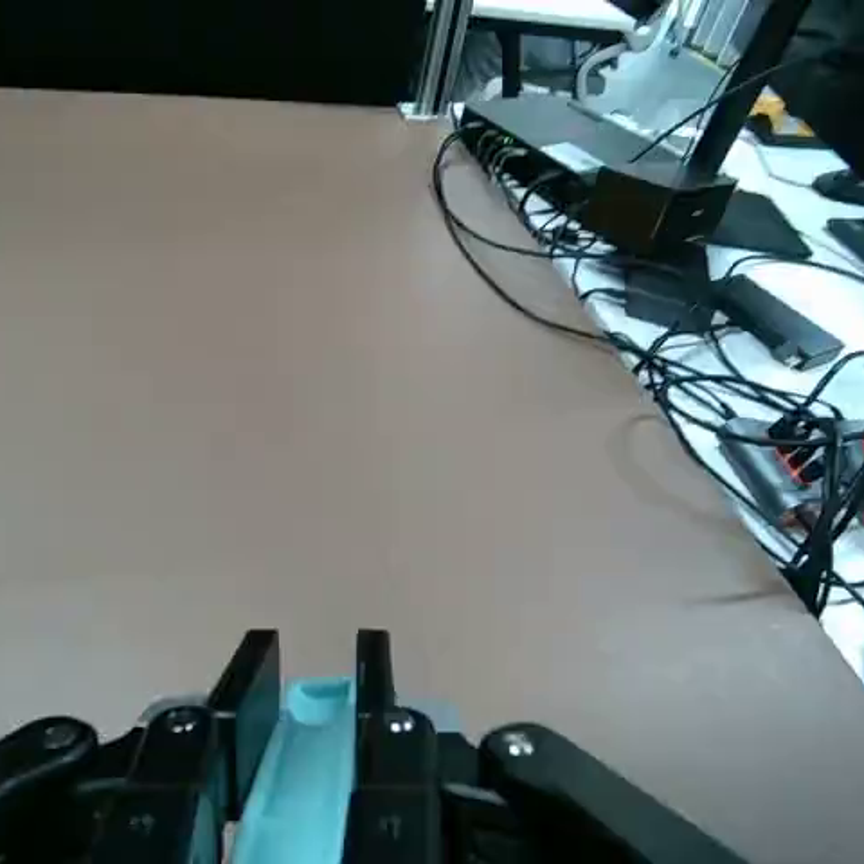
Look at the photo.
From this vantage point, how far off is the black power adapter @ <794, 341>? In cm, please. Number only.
71.6
